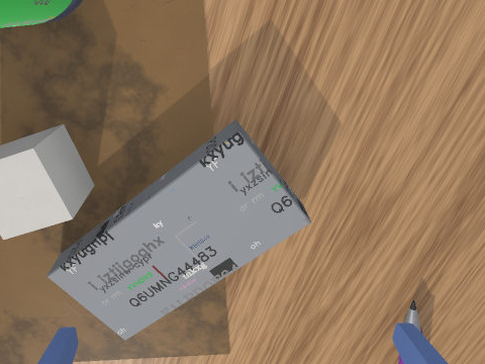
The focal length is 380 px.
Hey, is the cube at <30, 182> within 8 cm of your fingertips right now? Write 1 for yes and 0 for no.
0

